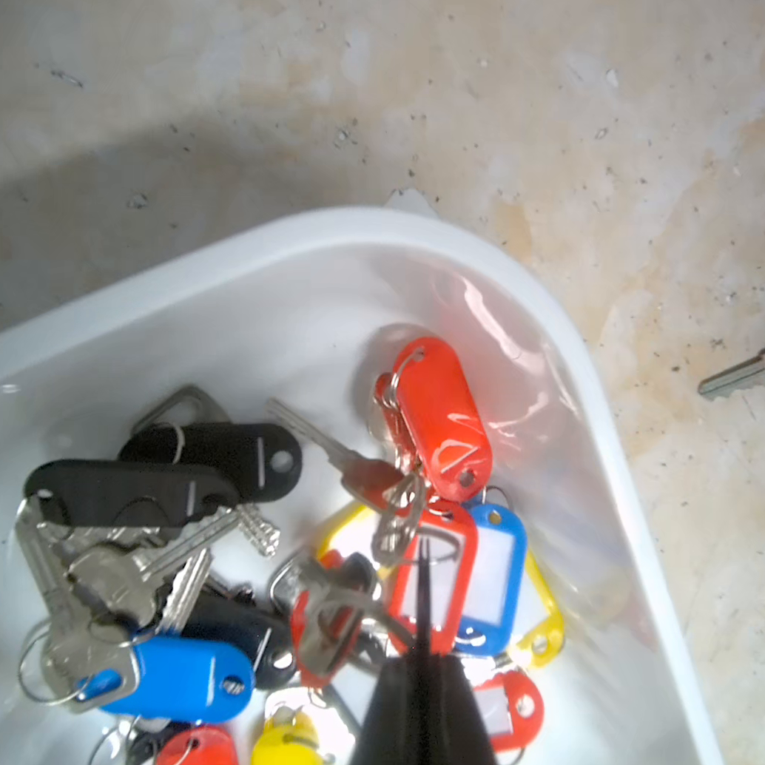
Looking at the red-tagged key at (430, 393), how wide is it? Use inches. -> 0.8 inches
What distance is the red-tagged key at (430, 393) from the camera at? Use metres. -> 0.146 metres
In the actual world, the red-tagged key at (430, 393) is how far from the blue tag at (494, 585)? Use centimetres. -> 5.9 centimetres
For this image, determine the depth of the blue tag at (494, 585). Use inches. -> 6.0 inches
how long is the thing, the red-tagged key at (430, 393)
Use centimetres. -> 4.8 centimetres
